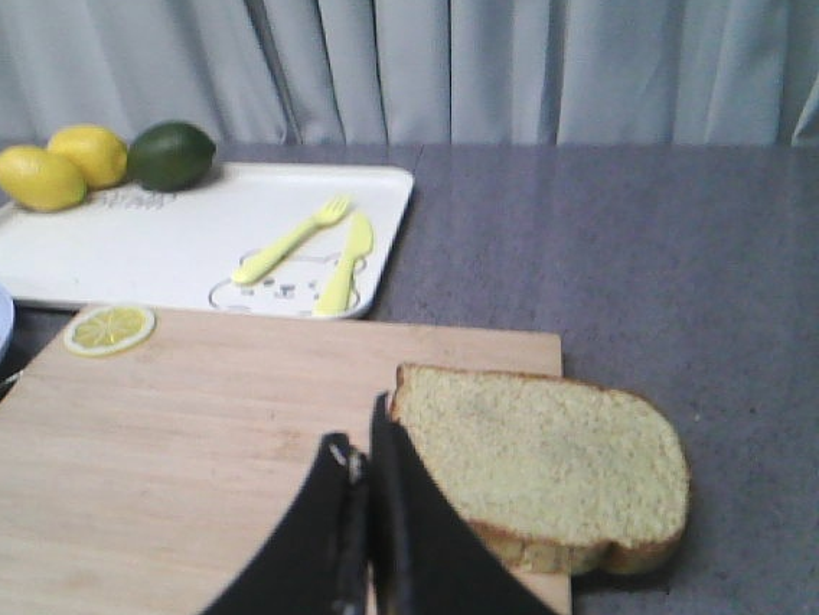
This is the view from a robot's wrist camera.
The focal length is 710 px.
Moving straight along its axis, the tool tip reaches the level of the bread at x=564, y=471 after 0.180 metres.
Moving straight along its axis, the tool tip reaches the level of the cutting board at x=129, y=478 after 0.212 metres.
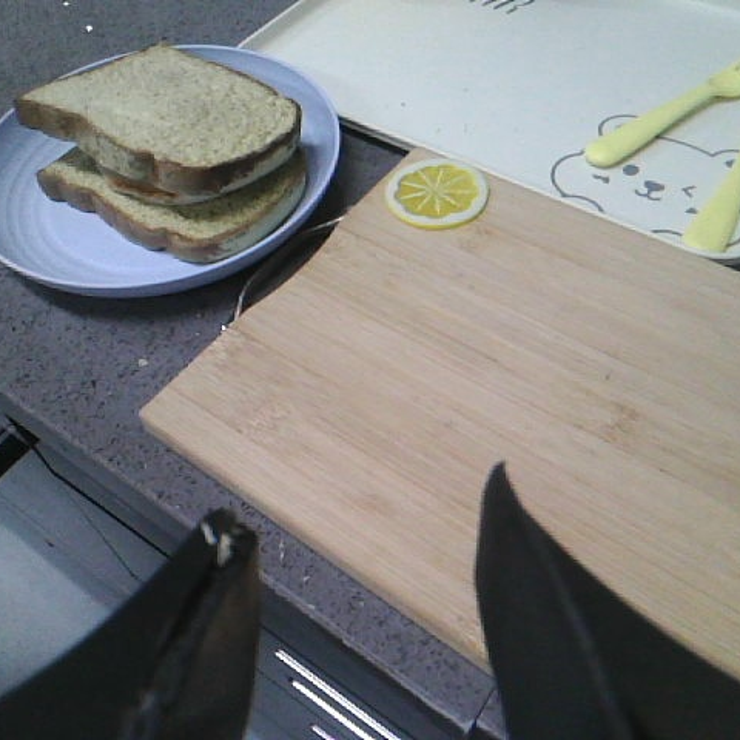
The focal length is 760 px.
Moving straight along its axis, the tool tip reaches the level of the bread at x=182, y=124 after 0.334 metres.
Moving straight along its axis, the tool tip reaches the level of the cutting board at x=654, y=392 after 0.222 metres.
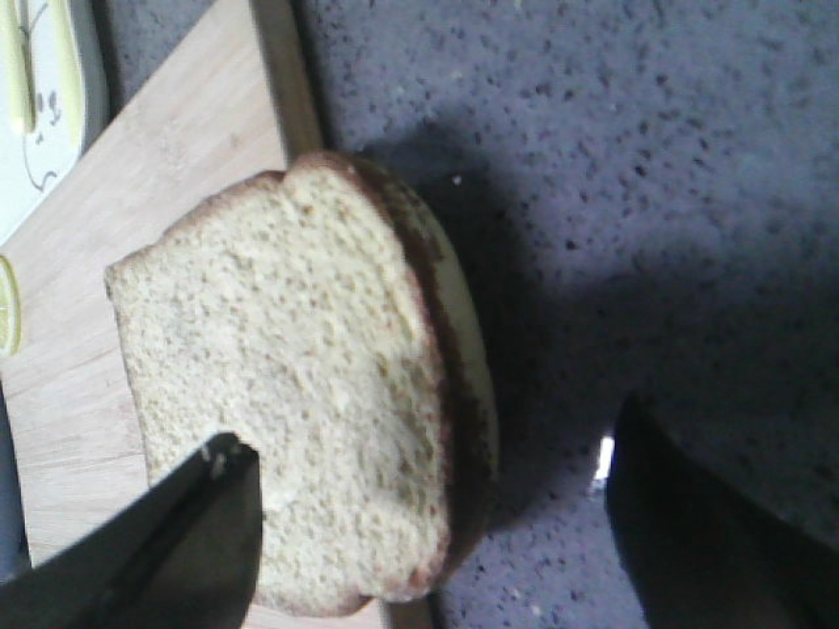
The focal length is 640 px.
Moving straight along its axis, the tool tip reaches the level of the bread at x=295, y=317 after 0.050 metres.
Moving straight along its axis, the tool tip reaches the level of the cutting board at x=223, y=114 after 0.115 metres.
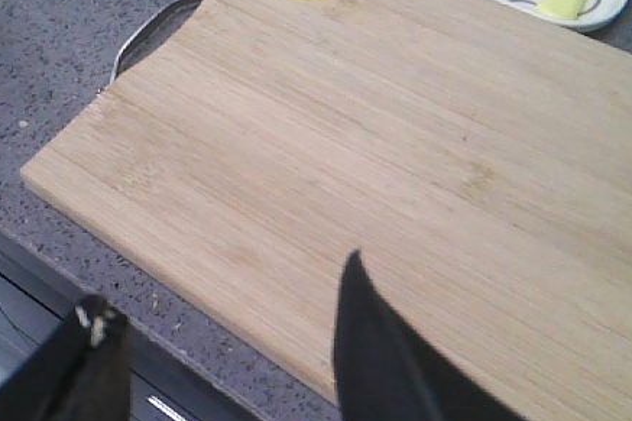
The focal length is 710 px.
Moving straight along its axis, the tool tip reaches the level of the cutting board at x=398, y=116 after 0.245 metres.
